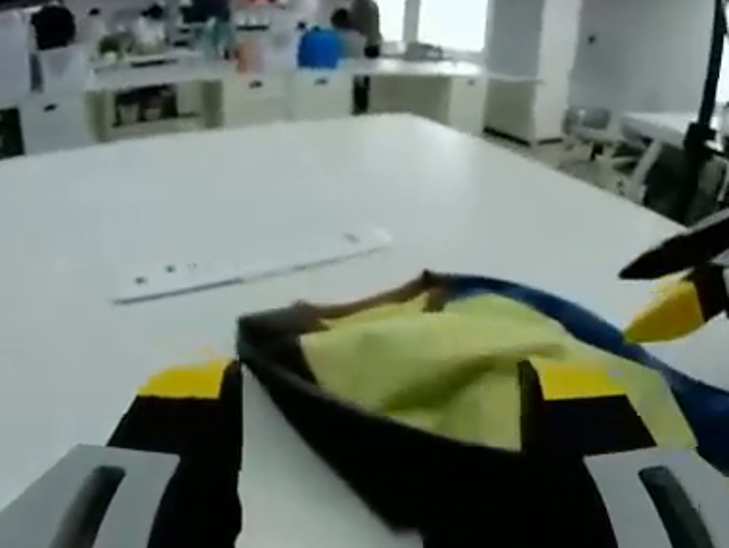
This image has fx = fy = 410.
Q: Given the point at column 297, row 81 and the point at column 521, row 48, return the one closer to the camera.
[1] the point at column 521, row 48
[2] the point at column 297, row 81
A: 2
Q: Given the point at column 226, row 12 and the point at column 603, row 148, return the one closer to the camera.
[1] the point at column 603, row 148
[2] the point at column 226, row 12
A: 1
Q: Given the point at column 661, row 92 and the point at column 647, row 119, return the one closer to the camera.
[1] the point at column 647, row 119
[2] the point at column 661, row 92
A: 1
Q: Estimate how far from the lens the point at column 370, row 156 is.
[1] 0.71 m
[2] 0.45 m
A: 1
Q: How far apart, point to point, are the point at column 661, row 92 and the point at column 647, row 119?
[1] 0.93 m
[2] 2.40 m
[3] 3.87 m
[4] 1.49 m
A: 2
